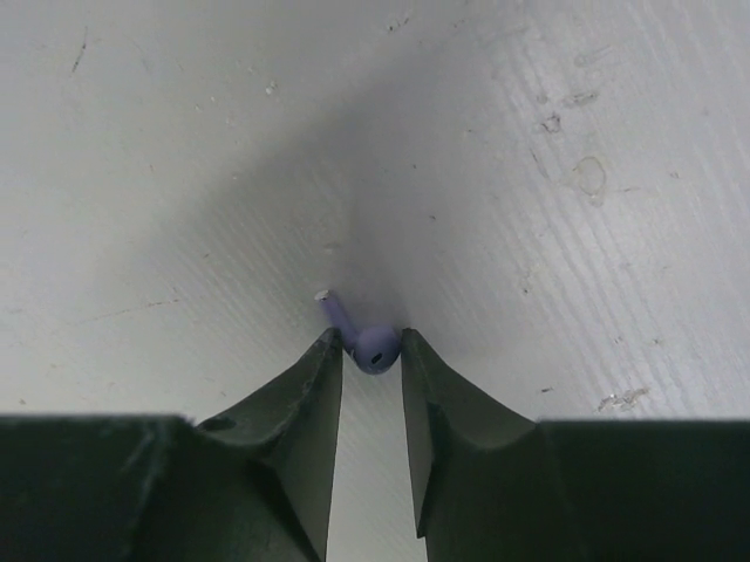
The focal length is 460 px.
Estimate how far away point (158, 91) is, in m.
0.13
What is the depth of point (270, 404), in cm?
8.5
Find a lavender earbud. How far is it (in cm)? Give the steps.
Location: (373, 348)
Opposite edges: (321, 293), (392, 364)
Apparent size = √((392 − 321)² + (364 − 293)²) = 100 px
Physical size ≈ 3.3 cm
Depth = focal length × physical size ÷ apparent size = 460 × 3.3 ÷ 100 = 15.2 cm
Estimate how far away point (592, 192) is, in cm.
12.5
